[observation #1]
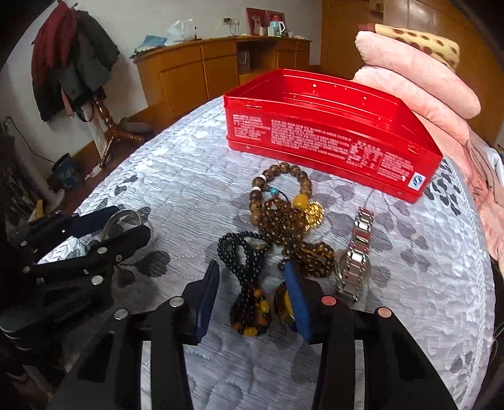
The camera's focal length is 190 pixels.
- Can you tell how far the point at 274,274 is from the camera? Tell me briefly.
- It's roughly 13.0 centimeters from the lens.
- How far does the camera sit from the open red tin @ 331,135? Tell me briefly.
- Roughly 15.9 centimeters from the viewpoint.
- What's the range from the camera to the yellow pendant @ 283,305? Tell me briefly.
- About 11.1 centimeters.
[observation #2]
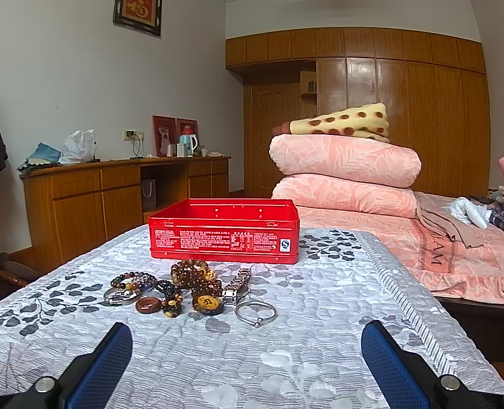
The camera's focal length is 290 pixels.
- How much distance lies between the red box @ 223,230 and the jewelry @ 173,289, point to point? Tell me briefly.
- ~13.6 centimeters
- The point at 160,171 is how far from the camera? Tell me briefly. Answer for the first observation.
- 20.5 centimeters, roughly.
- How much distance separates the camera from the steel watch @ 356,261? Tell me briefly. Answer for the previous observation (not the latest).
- 12.0 centimeters.
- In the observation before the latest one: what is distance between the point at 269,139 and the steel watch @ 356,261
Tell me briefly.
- 14.4 centimeters or so.
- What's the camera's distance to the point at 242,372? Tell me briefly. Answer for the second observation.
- About 18.9 centimeters.
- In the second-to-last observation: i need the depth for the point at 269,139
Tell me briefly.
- The camera is 19.2 centimeters from the point at 269,139.
